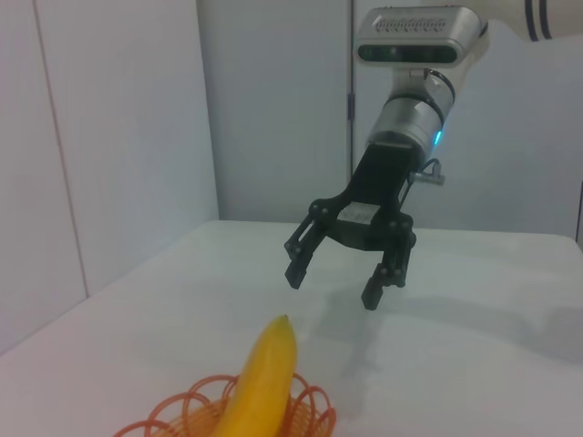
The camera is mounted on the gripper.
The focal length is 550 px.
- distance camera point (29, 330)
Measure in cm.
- roughly 59.0cm
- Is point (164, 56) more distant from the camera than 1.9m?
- no
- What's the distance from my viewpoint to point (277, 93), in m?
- roughly 0.946m
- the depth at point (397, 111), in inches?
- roughly 19.8in
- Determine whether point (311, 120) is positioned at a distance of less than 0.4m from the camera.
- no
